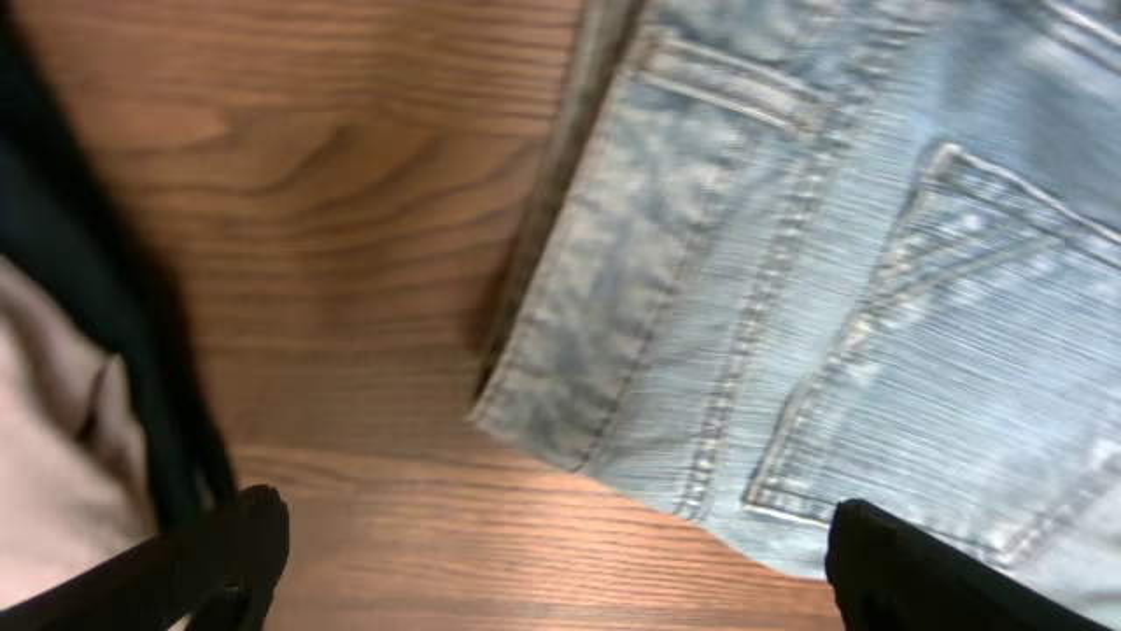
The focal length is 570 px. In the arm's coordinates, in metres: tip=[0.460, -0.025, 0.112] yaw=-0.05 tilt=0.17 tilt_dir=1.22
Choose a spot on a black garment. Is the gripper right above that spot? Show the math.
Black garment: at (63, 239)
Going straight down, the gripper lands at: (543, 315)
Error right in the picture ≈ -0.139 m
Error up in the picture ≈ 0.032 m
Picture right, in the arm's axes = (cos(yaw), sin(yaw)) = (cos(-0.05), sin(-0.05)) = (0.999, -0.050)
Picture up, in the arm's axes = (-sin(yaw), cos(yaw)) = (0.050, 0.999)
Move = error right · picture right + error up · picture up = -0.139 · (0.999, -0.050) + 0.032 · (0.050, 0.999) = (-0.137, 0.039) m
Target = tip + move = (0.460, -0.025) + (-0.137, 0.039) = (0.323, 0.014) m
Distance to move = √((-0.137)² + 0.039²) = 0.142 m
Lined up (within 0.02 m)? 0.142 ≥ 0.02, so no
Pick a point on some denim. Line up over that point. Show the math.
Denim: at (815, 333)
Going straight down, the gripper lands at: (543, 315)
Error right in the picture ≈ 0.103 m
Error up in the picture ≈ -0.007 m
Picture right, in the arm's axes = (cos(yaw), sin(yaw)) = (cos(-0.05), sin(-0.05)) = (0.999, -0.050)
Picture up, in the arm's axes = (-sin(yaw), cos(yaw)) = (0.050, 0.999)
Move = error right · picture right + error up · picture up = 0.103 · (0.999, -0.050) + (-0.007) · (0.050, 0.999) = (0.103, -0.012) m
Target = tip + move = (0.460, -0.025) + (0.103, -0.012) = (0.563, -0.037) m
Distance to move = √(0.103² + (-0.012)²) = 0.104 m
Lined up before moving (within 0.02 m)? 0.104 ≥ 0.02, so no
